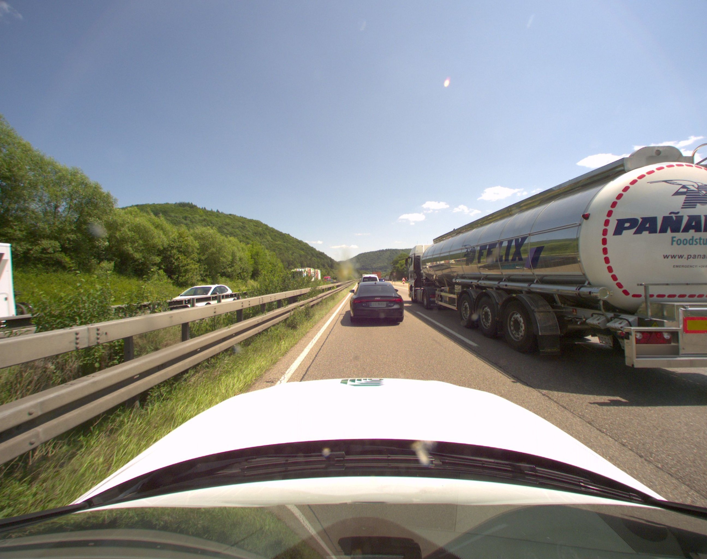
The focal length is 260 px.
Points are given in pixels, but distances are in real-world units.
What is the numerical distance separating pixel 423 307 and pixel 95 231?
2981 cm

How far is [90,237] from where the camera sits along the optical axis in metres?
24.6

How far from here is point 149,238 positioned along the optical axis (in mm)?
31665

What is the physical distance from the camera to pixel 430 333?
23.3ft

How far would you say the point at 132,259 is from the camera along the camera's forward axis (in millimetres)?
32247

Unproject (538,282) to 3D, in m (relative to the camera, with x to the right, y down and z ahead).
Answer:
(3.39, 0.08, 4.97)

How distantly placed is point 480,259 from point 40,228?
3091cm

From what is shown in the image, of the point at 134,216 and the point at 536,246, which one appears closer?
the point at 536,246

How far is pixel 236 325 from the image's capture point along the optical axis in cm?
510

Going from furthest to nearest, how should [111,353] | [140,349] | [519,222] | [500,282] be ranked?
[500,282], [519,222], [140,349], [111,353]

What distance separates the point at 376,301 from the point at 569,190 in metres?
5.36

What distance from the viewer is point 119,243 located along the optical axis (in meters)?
28.8

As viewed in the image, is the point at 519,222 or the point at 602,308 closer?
the point at 602,308

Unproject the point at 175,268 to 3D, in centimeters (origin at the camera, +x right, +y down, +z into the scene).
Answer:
(-2534, -127, 3664)

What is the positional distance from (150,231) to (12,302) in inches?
1040

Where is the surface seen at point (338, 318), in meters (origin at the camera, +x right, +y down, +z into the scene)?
(-0.74, 1.51, 9.88)

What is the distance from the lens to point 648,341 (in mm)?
3058

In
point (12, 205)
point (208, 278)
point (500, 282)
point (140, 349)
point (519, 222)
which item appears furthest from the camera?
point (208, 278)

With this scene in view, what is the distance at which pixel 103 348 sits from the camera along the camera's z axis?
120 inches

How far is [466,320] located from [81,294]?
8.23 meters

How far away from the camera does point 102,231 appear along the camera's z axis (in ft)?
81.3

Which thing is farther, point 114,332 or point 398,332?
point 398,332

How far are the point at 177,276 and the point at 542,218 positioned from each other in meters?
42.1
